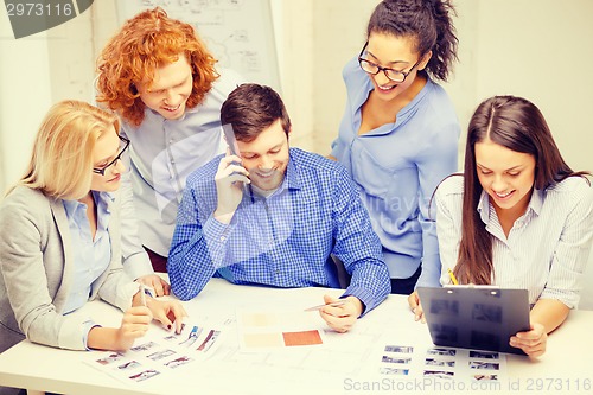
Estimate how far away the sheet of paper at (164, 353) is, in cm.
165.9
